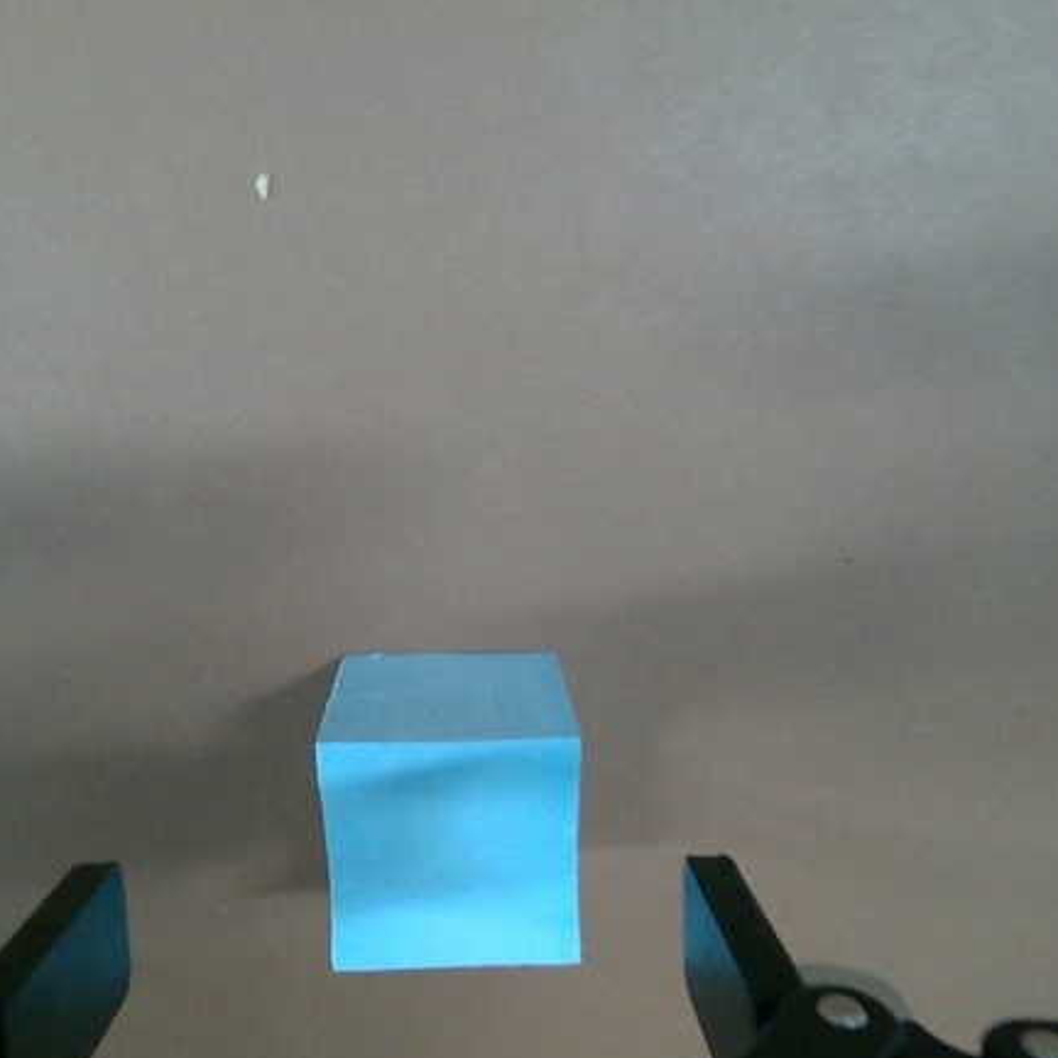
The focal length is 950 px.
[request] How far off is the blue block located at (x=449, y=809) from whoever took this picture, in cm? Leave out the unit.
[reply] 21.0
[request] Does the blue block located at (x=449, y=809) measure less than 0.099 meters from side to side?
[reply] Yes.
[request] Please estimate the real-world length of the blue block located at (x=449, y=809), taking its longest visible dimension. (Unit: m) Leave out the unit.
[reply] 0.081
